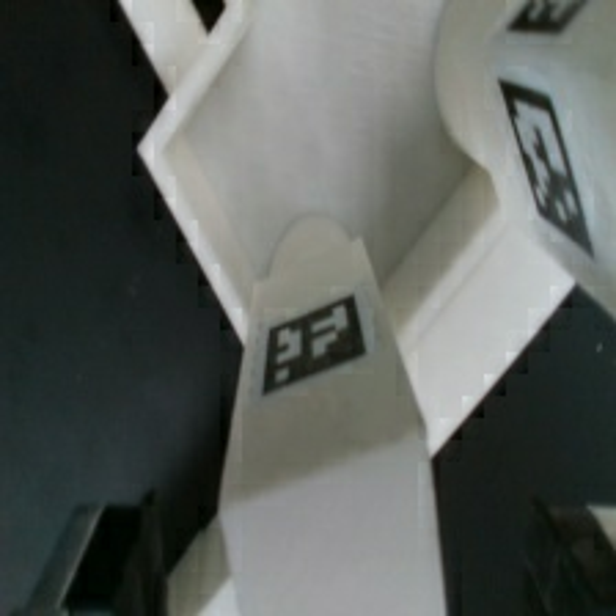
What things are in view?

There are white, smooth-sided pieces, one of them a shallow tray with raised edges, several black-and-white square markers, and dark blurry parts at the bottom corners.

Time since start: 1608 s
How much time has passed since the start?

1608 s

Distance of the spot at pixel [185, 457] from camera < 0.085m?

No

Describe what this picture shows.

A close-up view shows white pieces carrying black-and-white printed markers, with a shallow white tray among them, against a dark background.

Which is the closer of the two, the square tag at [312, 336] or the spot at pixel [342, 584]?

The spot at pixel [342, 584]

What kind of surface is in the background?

The background is a plain, very dark surface that looks almost black.

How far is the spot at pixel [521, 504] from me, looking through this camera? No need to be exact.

0.17m

